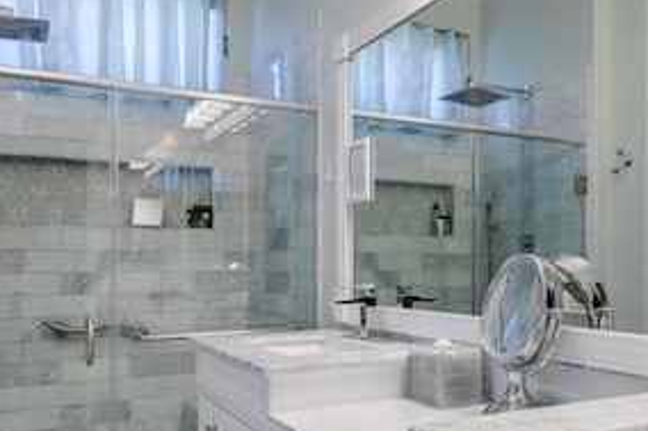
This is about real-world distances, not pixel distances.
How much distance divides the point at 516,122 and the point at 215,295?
1.76 meters

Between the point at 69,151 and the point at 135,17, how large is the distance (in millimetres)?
829

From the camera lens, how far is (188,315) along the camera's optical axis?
9.52 ft

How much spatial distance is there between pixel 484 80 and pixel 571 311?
705 mm

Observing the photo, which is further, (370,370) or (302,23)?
(302,23)

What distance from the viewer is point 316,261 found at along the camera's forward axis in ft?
8.42

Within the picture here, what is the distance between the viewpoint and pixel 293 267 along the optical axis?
2737mm

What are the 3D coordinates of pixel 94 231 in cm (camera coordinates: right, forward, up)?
(-96, 280, -8)

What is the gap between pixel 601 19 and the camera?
4.54ft

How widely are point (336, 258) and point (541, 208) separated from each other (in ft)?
3.31

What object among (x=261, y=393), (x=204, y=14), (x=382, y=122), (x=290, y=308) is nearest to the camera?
(x=261, y=393)

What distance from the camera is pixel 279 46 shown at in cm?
309

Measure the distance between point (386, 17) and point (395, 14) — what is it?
62 mm

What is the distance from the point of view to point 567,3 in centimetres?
149

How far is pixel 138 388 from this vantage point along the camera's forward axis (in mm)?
2708

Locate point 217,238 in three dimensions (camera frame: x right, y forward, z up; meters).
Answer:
(-0.49, 3.06, -0.11)

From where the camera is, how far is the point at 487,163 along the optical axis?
1766mm

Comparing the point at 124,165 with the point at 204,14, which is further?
the point at 204,14

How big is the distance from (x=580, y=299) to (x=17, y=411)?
7.94 feet

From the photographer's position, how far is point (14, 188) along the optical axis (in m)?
2.86

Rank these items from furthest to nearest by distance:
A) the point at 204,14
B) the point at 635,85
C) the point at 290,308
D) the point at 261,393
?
the point at 204,14, the point at 290,308, the point at 261,393, the point at 635,85

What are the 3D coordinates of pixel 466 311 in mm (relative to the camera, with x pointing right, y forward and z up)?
(404, 1797, -272)
